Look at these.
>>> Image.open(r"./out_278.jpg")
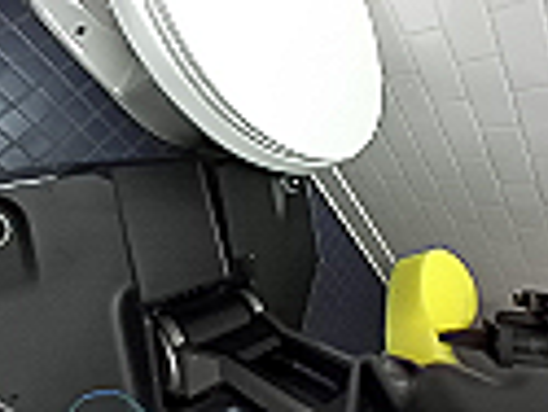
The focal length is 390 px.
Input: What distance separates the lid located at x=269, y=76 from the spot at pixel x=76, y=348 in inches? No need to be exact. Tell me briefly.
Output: roughly 20 inches
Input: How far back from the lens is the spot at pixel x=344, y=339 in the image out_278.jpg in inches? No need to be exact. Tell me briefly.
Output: Somewhere near 57 inches.
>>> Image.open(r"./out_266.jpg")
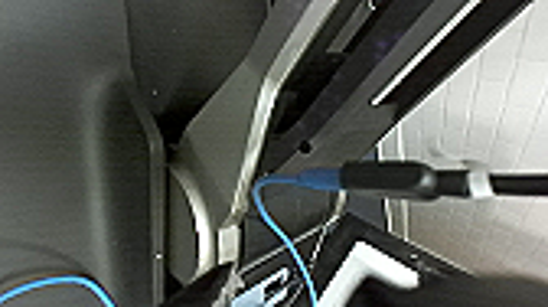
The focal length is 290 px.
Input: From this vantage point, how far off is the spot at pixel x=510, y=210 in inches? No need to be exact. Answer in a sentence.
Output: Its depth is about 47 inches.
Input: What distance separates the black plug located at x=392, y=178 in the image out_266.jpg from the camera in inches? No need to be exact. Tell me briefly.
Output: Estimated at 4 inches.
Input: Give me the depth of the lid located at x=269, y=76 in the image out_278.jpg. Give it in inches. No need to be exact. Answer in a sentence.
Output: That's 23 inches.
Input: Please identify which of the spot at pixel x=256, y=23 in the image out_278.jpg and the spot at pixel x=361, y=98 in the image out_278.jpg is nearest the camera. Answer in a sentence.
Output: The spot at pixel x=256, y=23 in the image out_278.jpg is nearer the lens.
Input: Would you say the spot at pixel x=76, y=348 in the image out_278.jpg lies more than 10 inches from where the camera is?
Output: yes
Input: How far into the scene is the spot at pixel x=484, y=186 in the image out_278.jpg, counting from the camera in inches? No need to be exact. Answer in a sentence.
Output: I'd estimate 35 inches.
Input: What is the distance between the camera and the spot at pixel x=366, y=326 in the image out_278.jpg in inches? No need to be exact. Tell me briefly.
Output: 61 inches, roughly.
